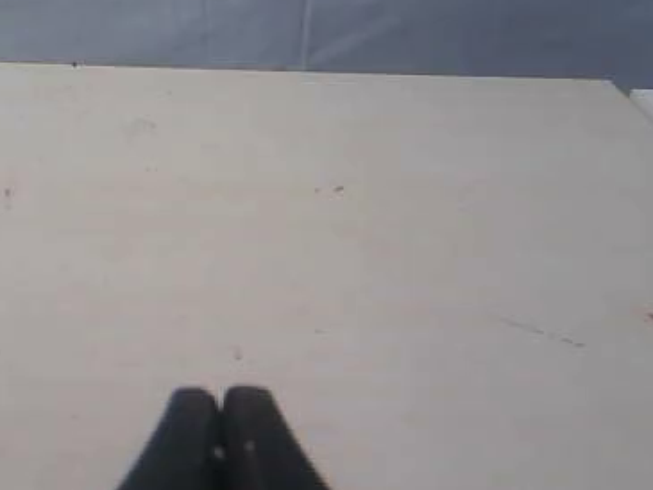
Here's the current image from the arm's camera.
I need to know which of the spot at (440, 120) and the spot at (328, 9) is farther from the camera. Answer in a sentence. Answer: Of the spot at (440, 120) and the spot at (328, 9), the more remote from the camera is the spot at (328, 9).
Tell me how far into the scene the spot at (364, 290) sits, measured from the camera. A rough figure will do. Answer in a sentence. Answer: From the viewpoint of this photo, the spot at (364, 290) is 459 millimetres away.
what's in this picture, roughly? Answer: A mostly bare, pale tabletop with a few small marks and specks, a blue-grey backdrop behind it, and dark gripper fingers at the bottom edge.
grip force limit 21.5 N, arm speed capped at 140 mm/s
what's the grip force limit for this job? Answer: 21.5 N
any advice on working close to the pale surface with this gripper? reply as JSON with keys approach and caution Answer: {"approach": "come down slowly with the fingers closed and stop at light contact", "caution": "don't drag the fingertips, they could scratch the surface"}
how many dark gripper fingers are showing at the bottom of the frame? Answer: two
